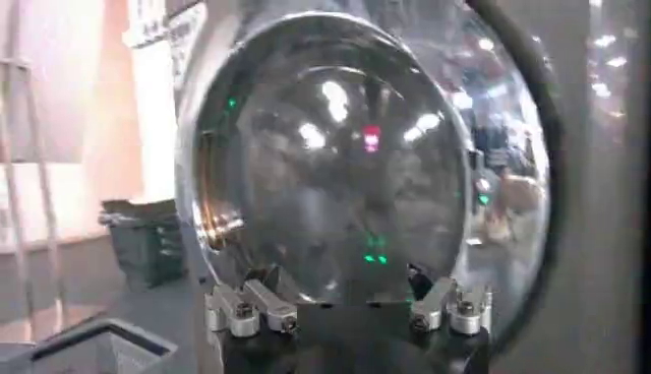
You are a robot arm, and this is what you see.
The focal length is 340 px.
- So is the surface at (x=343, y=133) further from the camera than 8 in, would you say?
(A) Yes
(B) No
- (A)
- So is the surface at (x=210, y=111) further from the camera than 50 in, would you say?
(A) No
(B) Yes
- (A)
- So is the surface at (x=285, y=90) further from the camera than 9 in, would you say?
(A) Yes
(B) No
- (A)
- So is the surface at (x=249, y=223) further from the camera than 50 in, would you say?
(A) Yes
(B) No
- (B)
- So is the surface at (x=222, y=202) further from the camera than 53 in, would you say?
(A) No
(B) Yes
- (A)
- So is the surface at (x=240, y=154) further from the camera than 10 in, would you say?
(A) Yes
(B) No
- (A)
